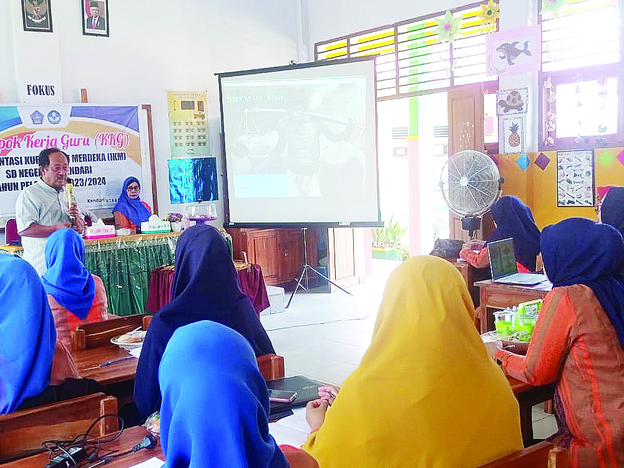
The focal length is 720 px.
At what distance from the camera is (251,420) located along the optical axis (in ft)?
3.80

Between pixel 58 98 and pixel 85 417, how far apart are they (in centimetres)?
541

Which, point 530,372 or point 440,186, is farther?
point 440,186

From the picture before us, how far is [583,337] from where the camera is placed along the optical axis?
2260 mm

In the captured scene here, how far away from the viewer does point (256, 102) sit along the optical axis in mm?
6676

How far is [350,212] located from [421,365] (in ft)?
15.5

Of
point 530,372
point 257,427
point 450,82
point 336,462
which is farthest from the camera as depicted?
point 450,82

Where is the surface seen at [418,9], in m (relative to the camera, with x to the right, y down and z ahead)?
(1.05, -2.24, 7.32)

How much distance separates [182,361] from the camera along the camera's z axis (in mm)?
1238

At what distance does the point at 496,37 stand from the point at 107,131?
378cm

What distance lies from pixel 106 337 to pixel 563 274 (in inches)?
80.7

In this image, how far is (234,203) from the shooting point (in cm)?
698

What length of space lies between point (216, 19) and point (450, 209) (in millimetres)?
3818

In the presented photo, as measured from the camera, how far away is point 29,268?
237cm

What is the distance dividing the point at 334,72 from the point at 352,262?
116 inches

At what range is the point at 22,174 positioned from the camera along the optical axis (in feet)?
21.8

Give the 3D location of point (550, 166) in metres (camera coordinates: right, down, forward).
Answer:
(1.98, -0.56, 6.24)

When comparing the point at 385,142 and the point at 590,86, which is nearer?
the point at 590,86

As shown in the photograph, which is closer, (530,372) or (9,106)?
(530,372)

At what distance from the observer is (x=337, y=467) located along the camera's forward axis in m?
1.60

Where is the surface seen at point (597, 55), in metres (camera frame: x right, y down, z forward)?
(2.25, -1.42, 5.94)

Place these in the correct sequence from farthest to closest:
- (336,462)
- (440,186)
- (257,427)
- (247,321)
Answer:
(440,186)
(247,321)
(336,462)
(257,427)

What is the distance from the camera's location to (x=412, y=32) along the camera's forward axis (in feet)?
24.4
